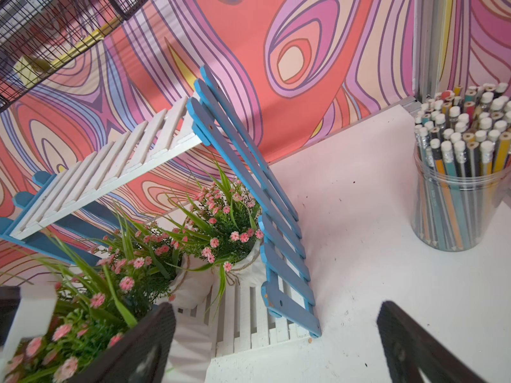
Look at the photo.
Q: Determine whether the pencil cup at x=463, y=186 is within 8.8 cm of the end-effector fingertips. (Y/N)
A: N
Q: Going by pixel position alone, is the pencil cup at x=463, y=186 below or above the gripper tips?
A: above
